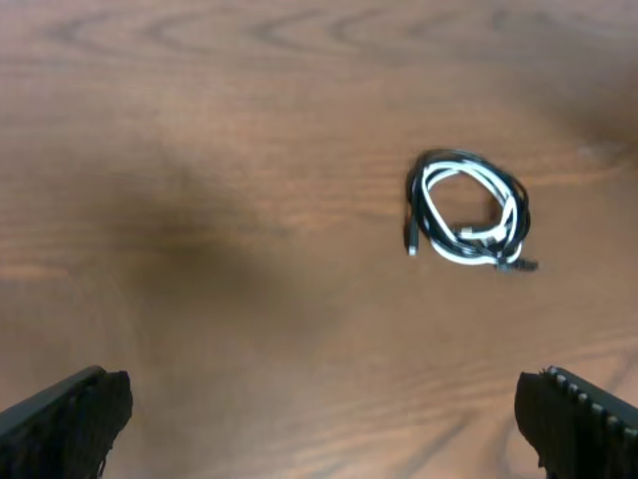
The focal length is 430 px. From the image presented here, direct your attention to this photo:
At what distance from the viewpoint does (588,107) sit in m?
0.546

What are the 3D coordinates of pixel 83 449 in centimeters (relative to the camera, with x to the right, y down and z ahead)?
(-4.4, 3.9, 8.0)

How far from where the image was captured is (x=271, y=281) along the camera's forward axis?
354 mm

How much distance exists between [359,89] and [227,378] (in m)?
0.326

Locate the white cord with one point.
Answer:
(456, 257)

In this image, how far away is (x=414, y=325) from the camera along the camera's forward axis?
14.33 inches

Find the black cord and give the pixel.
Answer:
(415,214)

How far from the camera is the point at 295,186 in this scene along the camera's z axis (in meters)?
0.398

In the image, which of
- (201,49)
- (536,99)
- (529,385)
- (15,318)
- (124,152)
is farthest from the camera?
(536,99)

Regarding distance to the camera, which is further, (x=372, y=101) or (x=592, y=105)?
(x=592, y=105)

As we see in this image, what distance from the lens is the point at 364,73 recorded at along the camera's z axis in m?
0.483

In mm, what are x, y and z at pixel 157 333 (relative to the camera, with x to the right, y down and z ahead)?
(-118, 69, 318)

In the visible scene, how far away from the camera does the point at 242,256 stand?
357 millimetres

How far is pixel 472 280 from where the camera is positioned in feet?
1.298

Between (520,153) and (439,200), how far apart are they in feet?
0.440

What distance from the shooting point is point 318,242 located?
0.378m

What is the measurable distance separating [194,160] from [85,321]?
0.161 m

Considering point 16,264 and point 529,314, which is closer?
point 16,264

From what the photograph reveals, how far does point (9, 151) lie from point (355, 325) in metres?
0.317
